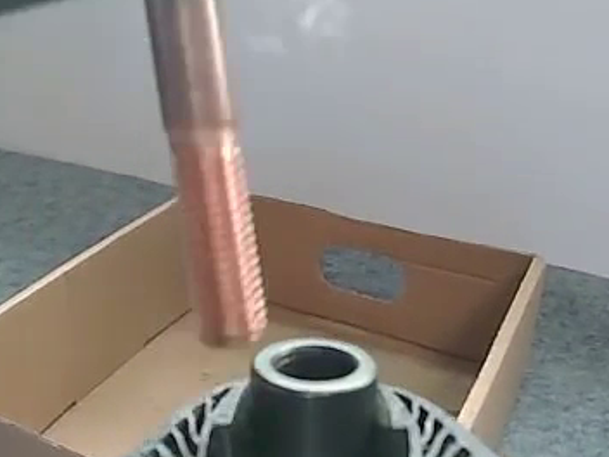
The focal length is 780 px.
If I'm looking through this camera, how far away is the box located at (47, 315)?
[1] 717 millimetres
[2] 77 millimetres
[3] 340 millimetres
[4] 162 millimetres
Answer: 3
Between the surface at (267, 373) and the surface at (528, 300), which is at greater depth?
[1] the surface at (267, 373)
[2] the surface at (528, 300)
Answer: 2
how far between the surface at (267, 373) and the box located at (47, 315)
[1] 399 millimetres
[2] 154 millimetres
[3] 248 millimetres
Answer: 3
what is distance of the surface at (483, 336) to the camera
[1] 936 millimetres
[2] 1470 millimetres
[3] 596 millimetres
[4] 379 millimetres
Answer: 4
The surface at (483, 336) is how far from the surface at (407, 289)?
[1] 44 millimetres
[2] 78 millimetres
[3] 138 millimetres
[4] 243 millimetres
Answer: 1
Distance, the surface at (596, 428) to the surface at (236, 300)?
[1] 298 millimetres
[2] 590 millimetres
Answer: 1
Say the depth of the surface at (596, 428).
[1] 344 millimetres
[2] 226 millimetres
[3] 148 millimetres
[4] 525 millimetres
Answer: 1
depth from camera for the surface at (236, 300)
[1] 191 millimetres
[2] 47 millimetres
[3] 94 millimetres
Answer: 3
